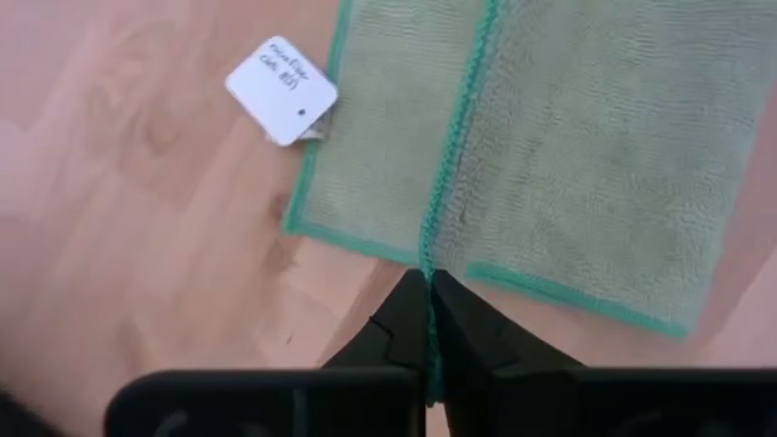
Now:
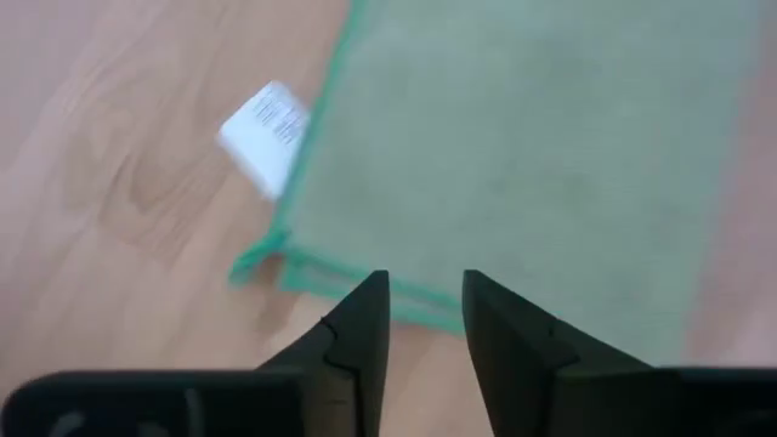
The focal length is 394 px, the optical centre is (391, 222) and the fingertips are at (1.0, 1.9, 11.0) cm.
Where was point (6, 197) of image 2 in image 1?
[34, 145]
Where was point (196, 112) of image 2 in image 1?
[202, 63]
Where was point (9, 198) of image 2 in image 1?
[36, 146]
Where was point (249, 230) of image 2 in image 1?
[255, 171]
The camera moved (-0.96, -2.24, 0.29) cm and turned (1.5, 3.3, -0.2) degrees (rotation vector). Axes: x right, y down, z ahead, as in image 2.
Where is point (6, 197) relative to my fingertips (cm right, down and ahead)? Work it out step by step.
Same point in image 1: (34, 145)
Lens distortion: small
With the camera's turn undone = (34, 145) rotated by (-1.5, -3.3, 0.2) degrees = (-7, 150)
Parallax in y = 150 - 197 = -47 px
Pixels from centre = 150 - 222 = -72 px
Depth = (focal length × move down - pixels from centre × move ahead) / parallax = (394 × (-2.24) - (-72) × 0.29) / (-47) = (-882.56 - (-20.88)) / (-47) = -861.68 / (-47) = 18.3 cm
Right of the camera ≈ -18.1 cm
Down from the camera ≈ -1.2 cm
From the fingertips = (right, down, depth) - fingertips = (-18.1, -1.2, 18.3) - (1.0, 1.9, 11.0) = (-19.1, -3.1, 7.3) cm
Would the fingertips close on that exact spot? no
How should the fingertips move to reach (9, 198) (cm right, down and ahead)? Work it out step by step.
Same point in image 1: (36, 146)
Lens distortion: small
With the camera's turn undone = (36, 146) rotated by (-1.5, -3.3, 0.2) degrees = (-5, 151)
Parallax in y = 151 - 198 = -47 px
Pixels from centre = 151 - 222 = -71 px
Depth = (focal length × move down - pixels from centre × move ahead) / parallax = (394 × (-2.24) - (-71) × 0.29) / (-47) = (-882.56 - (-20.59)) / (-47) = -861.97 / (-47) = 18.3 cm
Right of the camera ≈ -18.0 cm
Down from the camera ≈ -1.1 cm
From the fingertips = (right, down, depth) - fingertips = (-18.0, -1.1, 18.3) - (1.0, 1.9, 11.0) = (-19.0, -3.0, 7.3) cm
Would the fingertips close on that exact spot? no
